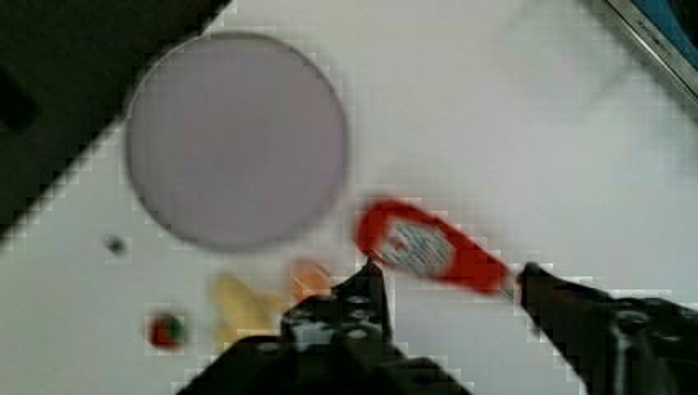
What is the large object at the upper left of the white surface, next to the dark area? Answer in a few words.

A round, pale greyish-purple plate.

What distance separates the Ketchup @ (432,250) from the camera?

534 mm.

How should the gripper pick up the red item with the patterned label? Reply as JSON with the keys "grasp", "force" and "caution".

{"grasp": "close the fingers across its narrower width, near the middle", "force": "gentle to moderate", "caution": "avoid squeezing hard, as it may deform or leak if it is a soft container"}

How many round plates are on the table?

There is one round plate on the table.

